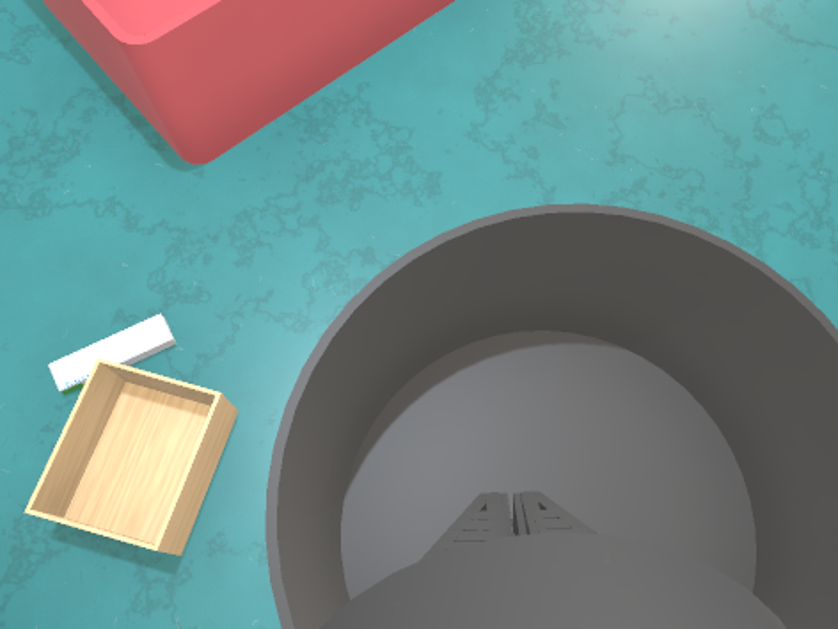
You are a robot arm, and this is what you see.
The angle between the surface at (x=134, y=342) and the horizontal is 1°.
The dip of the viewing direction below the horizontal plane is 68°.
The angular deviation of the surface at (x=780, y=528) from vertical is 9°.
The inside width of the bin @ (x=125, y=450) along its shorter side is 5 centimetres.
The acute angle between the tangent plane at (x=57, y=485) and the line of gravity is 0°.
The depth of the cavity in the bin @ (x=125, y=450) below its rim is 3 centimetres.
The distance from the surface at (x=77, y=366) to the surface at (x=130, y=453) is 5 centimetres.
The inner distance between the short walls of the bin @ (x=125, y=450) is 6 centimetres.
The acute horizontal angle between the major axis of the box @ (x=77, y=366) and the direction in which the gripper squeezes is 28°.
